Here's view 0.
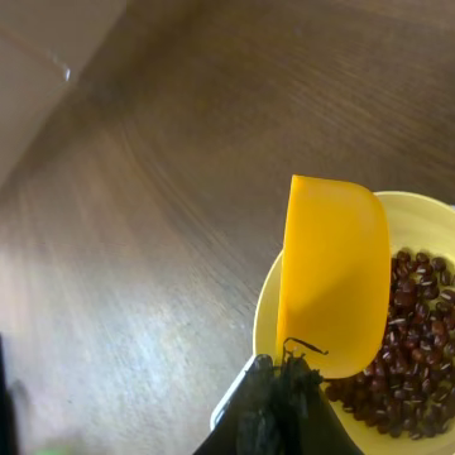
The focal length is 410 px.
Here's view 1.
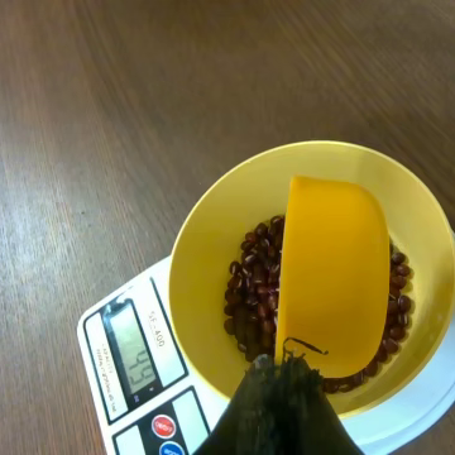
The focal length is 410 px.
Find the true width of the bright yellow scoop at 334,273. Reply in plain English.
Approximately 1.3 inches.

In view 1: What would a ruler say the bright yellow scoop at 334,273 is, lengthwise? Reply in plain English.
Looks like 2.4 inches.

